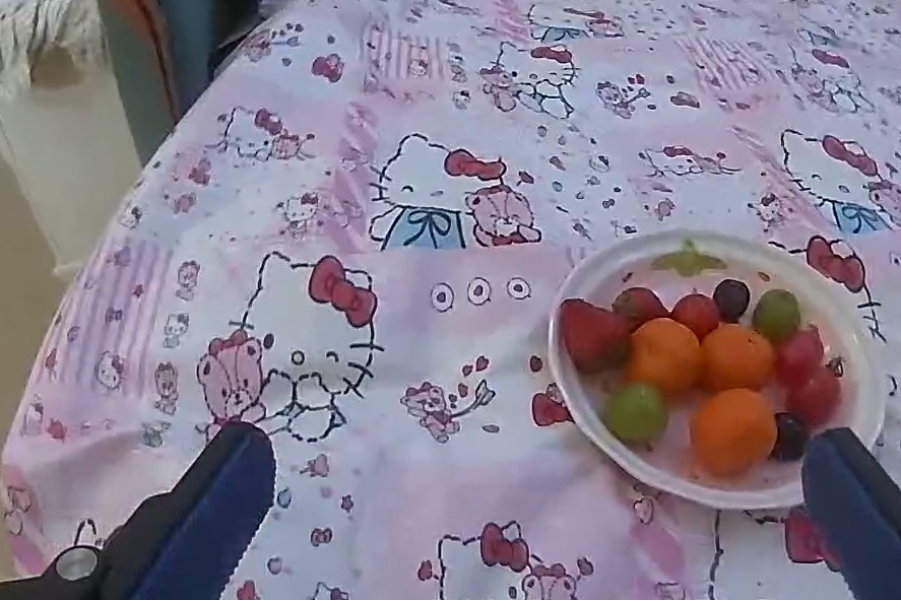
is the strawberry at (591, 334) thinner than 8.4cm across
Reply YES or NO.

YES.

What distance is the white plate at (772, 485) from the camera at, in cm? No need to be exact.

Somewhere near 28cm.

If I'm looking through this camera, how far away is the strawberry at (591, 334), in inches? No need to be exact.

Estimated at 13in.

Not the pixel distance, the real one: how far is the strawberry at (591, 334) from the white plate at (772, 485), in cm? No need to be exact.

Looks like 12cm.

